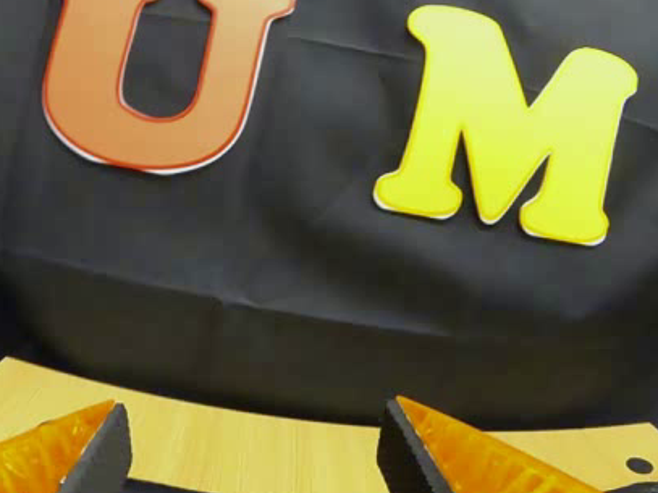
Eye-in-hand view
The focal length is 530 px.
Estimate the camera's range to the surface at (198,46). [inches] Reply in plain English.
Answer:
The z-distance from the camera to the surface at (198,46) is 23.0 inches.
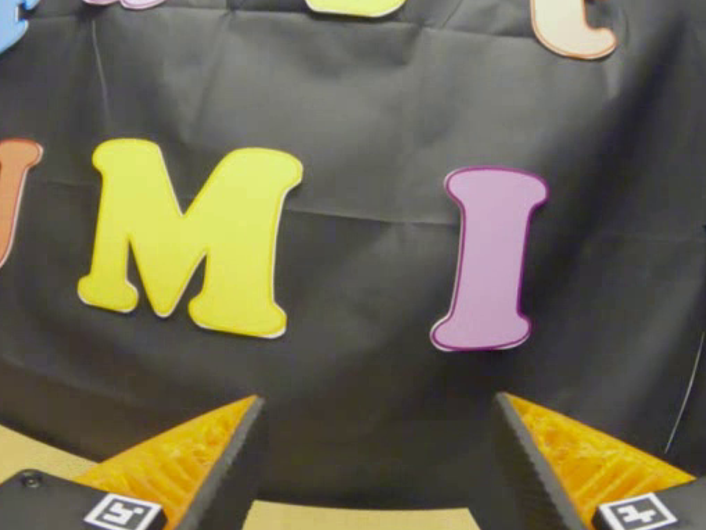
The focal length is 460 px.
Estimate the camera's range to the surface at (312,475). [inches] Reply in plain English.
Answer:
The z-distance from the camera to the surface at (312,475) is 32.1 inches.
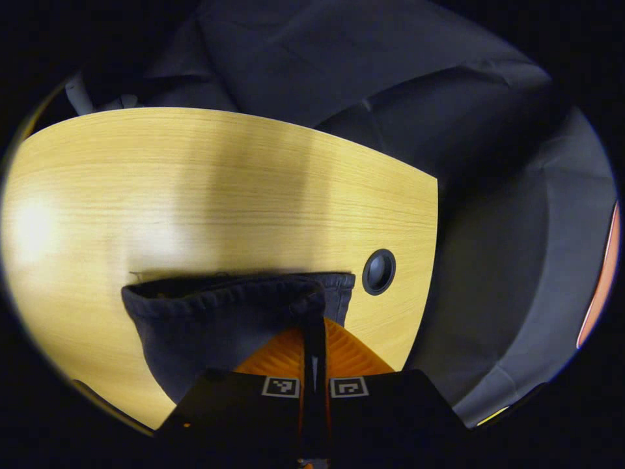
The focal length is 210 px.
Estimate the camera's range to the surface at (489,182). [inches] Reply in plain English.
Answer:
The z-distance from the camera to the surface at (489,182) is 8.9 inches.
